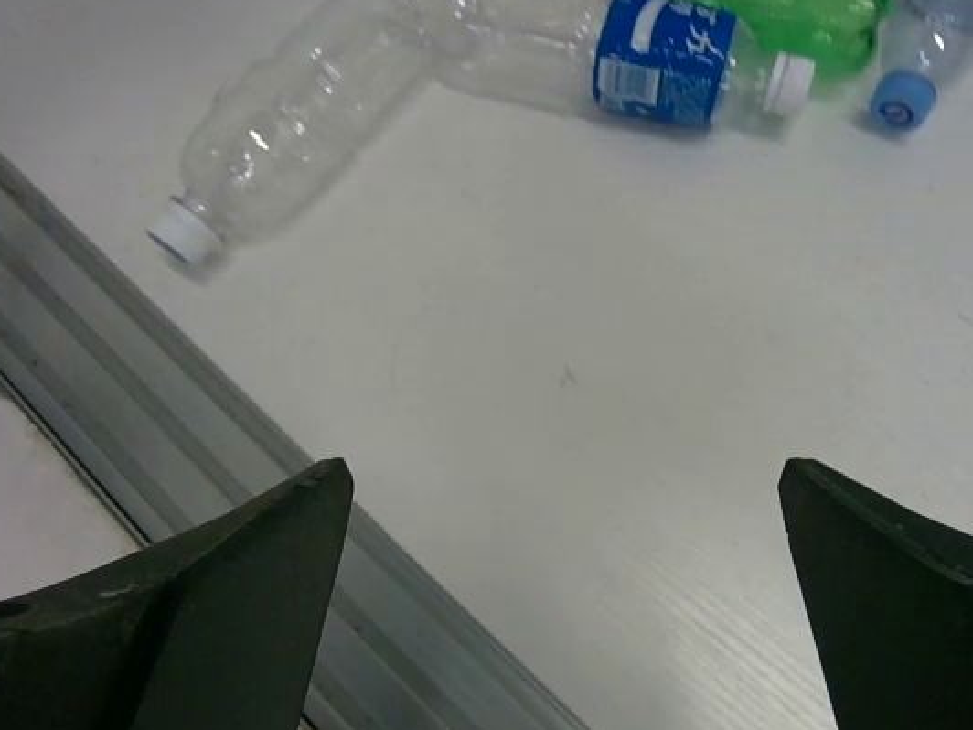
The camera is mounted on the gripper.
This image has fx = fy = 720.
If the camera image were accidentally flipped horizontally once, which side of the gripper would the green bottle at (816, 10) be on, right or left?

left

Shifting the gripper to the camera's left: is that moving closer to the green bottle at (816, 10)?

no

